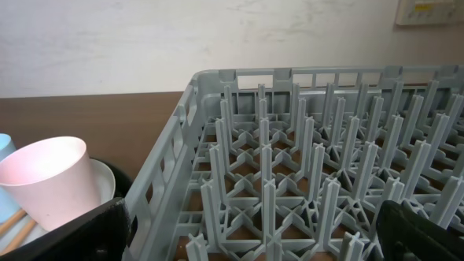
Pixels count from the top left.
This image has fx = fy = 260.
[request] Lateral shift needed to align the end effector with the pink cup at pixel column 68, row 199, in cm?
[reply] Left by 18.2 centimeters
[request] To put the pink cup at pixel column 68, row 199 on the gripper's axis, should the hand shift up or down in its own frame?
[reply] Down
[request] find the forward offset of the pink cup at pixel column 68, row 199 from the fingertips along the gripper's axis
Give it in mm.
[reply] 124 millimeters
